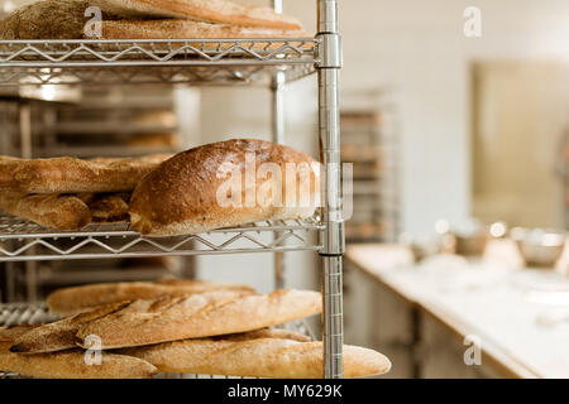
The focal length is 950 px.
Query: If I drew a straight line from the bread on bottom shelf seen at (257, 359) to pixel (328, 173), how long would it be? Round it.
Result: It's about 0.3 meters.
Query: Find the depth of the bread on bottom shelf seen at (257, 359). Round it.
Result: That's 1.4 meters.
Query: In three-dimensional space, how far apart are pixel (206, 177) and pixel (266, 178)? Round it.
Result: Approximately 0.1 meters.
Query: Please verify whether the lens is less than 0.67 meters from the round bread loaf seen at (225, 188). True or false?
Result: false
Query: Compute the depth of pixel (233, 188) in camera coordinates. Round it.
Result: It's 1.3 meters away.
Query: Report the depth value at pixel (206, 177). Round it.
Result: I'd say 1.3 meters.
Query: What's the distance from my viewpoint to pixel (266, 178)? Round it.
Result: I'd say 1.3 meters.
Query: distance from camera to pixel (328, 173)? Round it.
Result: It's 1.3 meters away.
